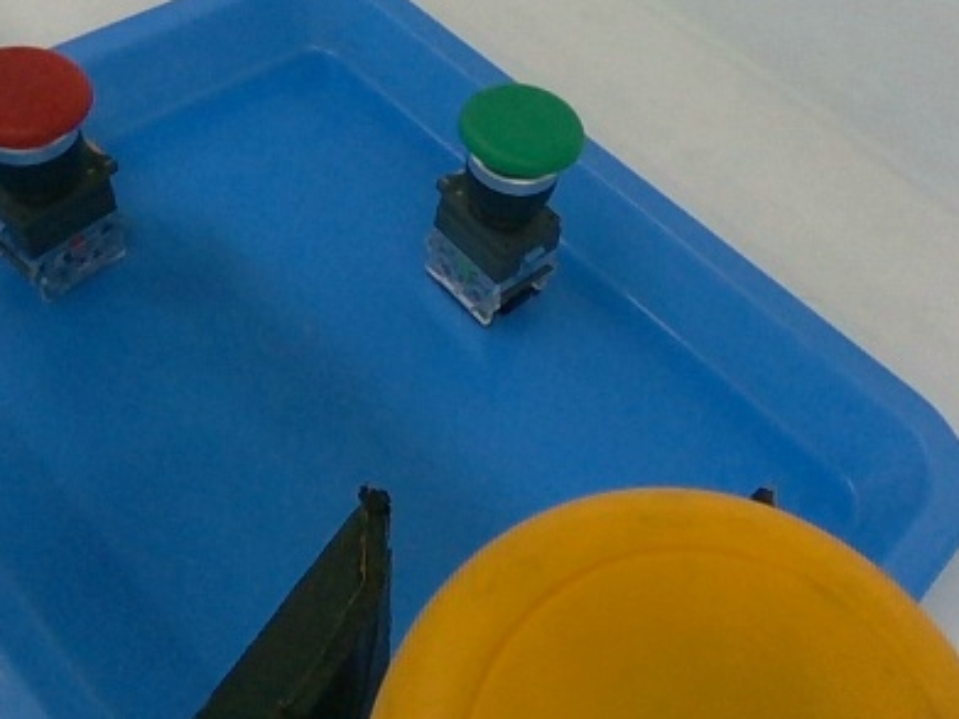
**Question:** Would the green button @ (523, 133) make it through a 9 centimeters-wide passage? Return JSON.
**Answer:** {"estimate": true}

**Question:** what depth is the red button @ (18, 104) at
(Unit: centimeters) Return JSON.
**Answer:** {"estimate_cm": 26.8}

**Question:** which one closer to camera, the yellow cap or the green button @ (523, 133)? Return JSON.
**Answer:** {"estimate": "yellow cap"}

